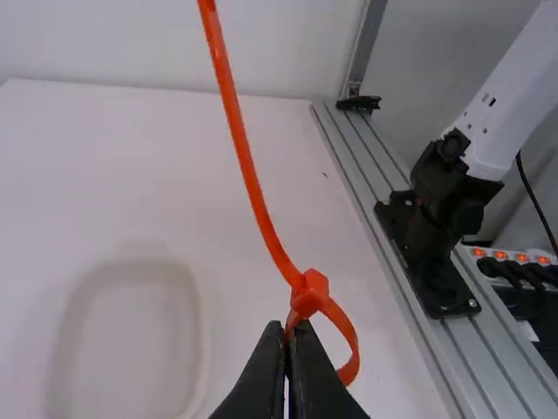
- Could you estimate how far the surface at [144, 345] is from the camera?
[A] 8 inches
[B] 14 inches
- [B]
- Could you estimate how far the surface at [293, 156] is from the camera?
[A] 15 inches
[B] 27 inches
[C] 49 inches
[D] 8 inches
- [B]
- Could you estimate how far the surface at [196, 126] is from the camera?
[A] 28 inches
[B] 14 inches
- [A]
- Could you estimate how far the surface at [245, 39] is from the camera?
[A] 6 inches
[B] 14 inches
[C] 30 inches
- [C]
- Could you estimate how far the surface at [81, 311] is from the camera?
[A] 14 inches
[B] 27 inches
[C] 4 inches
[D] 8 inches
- [A]
